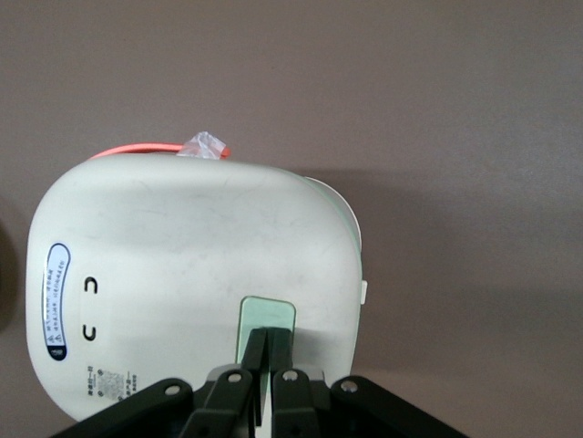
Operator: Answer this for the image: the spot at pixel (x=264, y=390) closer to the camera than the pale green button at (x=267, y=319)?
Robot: yes
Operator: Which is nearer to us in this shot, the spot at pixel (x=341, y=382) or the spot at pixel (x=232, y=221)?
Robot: the spot at pixel (x=341, y=382)
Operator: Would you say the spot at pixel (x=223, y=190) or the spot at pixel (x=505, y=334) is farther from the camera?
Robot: the spot at pixel (x=505, y=334)
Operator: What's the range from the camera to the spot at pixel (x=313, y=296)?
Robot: 15.7 cm
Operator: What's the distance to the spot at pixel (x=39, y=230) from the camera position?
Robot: 17.9 cm
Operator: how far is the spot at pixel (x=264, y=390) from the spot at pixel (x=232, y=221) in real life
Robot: 7.2 cm
